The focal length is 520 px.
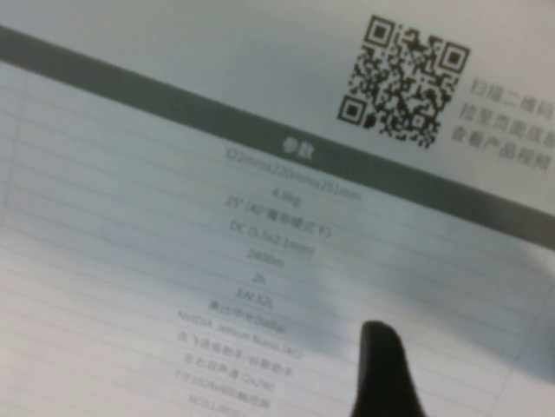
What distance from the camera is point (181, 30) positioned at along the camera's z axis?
4.82 inches

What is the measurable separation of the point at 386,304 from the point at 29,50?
10.6 centimetres

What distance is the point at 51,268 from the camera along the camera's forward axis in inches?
5.38

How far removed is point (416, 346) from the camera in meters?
0.133

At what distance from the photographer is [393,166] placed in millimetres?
124

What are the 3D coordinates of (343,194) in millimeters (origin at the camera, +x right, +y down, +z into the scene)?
(17, -6, 127)

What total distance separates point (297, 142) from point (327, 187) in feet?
0.043

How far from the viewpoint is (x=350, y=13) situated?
11.8 cm

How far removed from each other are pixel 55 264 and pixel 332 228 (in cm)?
7.1

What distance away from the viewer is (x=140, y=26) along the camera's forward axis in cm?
12.3

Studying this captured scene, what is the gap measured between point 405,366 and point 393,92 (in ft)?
0.199

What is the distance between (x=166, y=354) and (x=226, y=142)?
5.8 cm

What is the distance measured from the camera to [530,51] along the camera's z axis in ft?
0.379

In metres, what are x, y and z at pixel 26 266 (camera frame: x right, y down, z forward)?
(-0.064, 0.012, 0.137)

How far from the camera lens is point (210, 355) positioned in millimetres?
138

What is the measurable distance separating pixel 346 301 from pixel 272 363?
25 millimetres

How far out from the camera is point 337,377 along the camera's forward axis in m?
0.136

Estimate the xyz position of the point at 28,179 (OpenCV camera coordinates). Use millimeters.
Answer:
(-61, -10, 132)
